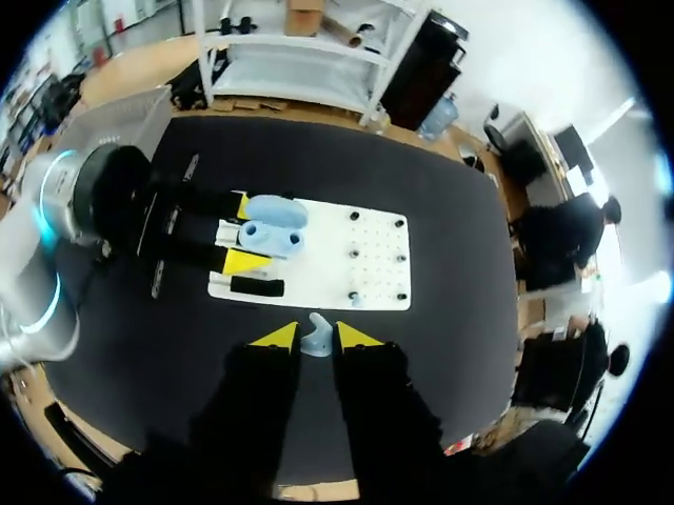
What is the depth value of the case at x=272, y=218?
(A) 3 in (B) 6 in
B
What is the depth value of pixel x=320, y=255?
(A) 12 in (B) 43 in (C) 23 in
A
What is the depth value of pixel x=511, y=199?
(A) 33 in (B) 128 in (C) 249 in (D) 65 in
D
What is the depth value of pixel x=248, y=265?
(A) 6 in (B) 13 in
A
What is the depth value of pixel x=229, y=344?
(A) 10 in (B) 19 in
A
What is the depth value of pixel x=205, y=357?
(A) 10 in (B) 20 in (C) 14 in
A
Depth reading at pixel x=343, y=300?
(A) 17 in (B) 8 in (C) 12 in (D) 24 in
C
